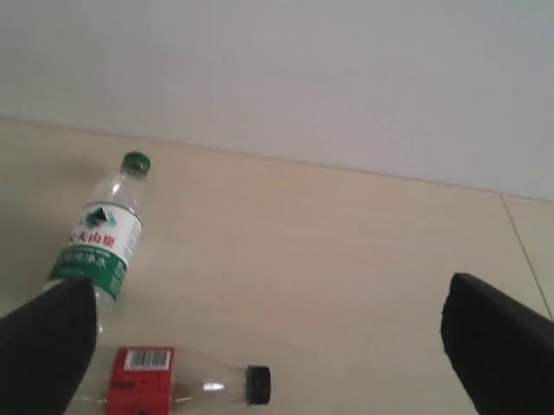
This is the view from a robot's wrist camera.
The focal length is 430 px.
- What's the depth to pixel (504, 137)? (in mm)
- I'd estimate 555 millimeters.
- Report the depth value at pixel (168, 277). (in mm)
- Close to 462 millimeters.
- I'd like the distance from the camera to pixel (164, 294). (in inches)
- Close to 17.7 inches.
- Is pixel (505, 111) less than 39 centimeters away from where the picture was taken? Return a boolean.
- false
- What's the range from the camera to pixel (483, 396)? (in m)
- Somewhere near 0.102 meters.
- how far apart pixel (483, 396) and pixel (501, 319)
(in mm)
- Approximately 22 millimeters.
